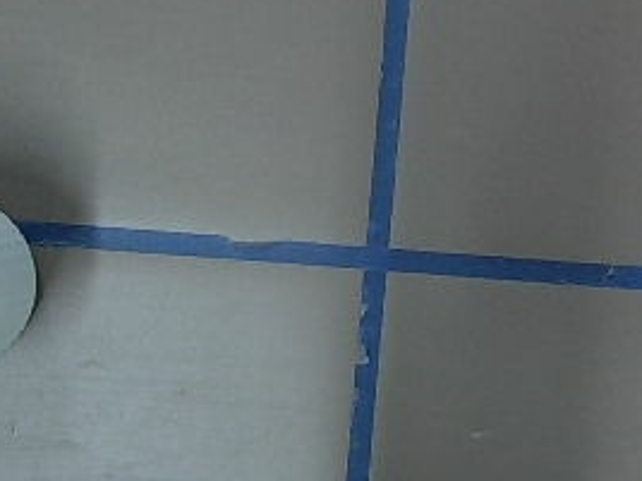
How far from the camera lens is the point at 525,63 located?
47.6 centimetres

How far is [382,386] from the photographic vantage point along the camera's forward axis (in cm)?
48.3

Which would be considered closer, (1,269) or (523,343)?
(1,269)

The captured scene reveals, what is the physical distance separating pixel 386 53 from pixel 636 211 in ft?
0.42

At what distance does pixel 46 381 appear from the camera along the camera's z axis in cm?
48.4

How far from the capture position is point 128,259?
1.579 feet

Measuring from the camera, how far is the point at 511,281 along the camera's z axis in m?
0.48

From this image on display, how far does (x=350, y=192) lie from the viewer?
1.572ft

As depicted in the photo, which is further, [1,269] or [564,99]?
[564,99]

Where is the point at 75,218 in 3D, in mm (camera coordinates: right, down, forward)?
(-105, -9, 481)

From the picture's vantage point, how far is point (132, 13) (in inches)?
18.75

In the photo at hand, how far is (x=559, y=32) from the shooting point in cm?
47.6

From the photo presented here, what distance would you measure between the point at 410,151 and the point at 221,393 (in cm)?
13.3

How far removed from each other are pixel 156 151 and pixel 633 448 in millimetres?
245

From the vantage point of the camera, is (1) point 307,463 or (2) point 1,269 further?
(1) point 307,463

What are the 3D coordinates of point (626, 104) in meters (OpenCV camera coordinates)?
(0.130, -0.058, 0.477)

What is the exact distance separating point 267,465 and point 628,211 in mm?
192

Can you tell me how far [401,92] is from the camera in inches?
18.78

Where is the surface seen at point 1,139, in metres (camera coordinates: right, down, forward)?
(-0.136, -0.043, 0.479)

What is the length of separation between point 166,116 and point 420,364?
15.3cm

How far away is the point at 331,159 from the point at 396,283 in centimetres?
6.0
